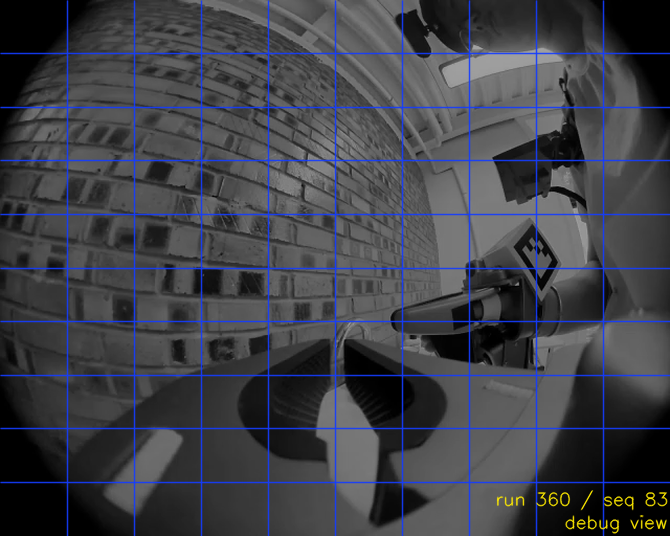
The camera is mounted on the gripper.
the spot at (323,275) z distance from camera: 406 mm
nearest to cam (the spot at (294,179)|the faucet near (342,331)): the faucet near (342,331)
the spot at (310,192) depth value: 403 mm
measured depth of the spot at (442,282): 1332 mm
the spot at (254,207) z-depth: 296 mm
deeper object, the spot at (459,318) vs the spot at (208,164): the spot at (208,164)
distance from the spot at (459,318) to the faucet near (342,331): 237 mm
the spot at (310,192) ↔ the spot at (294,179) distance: 54 mm
